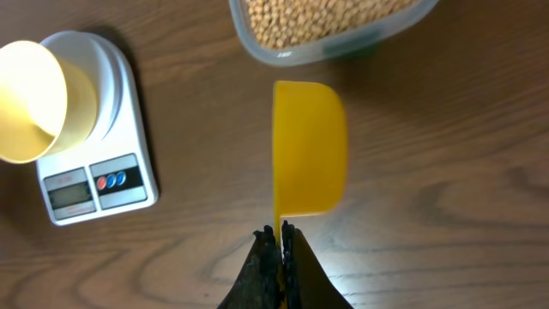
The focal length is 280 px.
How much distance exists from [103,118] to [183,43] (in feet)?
0.397

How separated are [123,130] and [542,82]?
402 millimetres

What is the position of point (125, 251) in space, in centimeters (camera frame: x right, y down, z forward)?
(-17.5, 11.8, 33.2)

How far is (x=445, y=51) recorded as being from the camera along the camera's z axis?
0.821ft

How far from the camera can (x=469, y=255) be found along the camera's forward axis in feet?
0.791

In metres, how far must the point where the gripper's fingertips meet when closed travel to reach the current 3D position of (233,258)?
0.220

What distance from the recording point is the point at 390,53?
26.2 centimetres

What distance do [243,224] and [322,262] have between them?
89mm

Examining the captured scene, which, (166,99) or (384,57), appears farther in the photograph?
(166,99)

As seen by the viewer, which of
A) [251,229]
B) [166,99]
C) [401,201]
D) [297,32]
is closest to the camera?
[297,32]

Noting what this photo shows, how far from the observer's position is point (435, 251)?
24.8 cm

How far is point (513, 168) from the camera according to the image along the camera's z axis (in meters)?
0.234

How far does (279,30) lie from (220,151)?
13.9cm

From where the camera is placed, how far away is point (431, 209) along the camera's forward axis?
0.250m

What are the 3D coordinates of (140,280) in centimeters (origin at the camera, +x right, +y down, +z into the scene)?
(-15.5, 15.0, 32.6)

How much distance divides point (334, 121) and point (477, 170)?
0.211 metres

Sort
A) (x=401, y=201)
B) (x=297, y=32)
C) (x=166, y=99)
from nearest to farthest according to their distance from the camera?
(x=297, y=32) < (x=401, y=201) < (x=166, y=99)

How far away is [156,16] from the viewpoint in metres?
0.329

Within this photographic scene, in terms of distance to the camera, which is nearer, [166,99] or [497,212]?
[497,212]

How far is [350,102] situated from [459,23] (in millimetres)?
117

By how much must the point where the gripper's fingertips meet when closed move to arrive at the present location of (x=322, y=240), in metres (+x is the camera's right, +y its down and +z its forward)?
(0.050, 0.051, 0.179)

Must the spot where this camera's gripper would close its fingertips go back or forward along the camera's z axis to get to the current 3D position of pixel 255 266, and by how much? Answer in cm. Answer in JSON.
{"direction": "back", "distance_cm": 2.7}

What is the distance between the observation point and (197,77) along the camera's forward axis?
313mm

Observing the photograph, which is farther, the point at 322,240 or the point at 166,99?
the point at 166,99

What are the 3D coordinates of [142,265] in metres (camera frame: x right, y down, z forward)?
(-0.152, 0.133, 0.326)

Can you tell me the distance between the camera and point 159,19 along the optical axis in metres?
0.328

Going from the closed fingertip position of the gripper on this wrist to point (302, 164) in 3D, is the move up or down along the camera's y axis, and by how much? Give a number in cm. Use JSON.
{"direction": "up", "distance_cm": 3.1}
